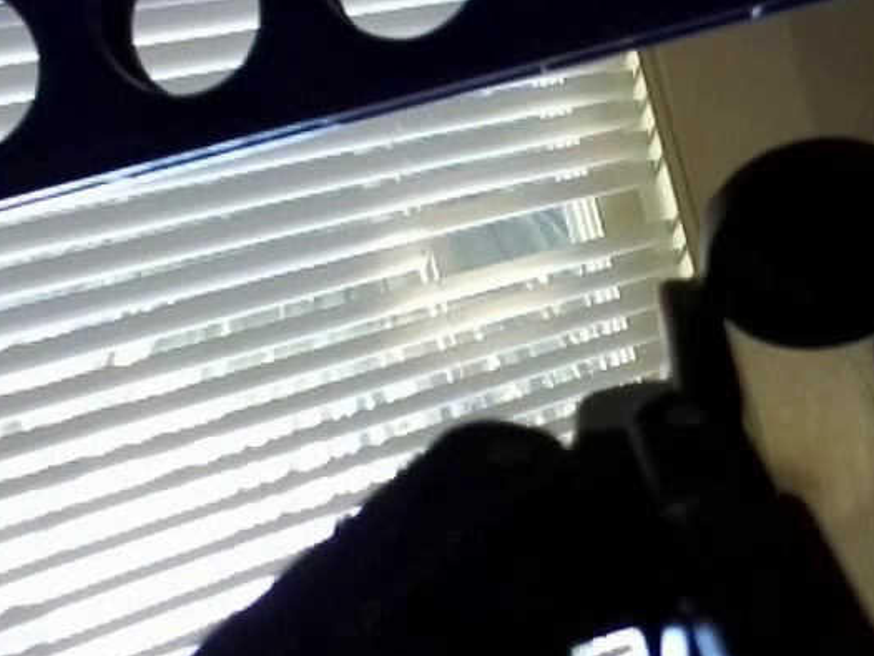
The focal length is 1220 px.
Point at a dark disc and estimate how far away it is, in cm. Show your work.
Position in the image: (826, 231)
Edges: (815, 349), (836, 137)
Apparent span = √((836 - 815)² + (349 - 137)²) = 213 px
Real span ≈ 3.0 cm
Distance from the camera = focal length · real span / apparent span = 1220 · 3.0 / 213 = 17.2 cm
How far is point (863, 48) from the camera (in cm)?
88.3
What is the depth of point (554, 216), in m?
0.792
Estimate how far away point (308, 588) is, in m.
0.100
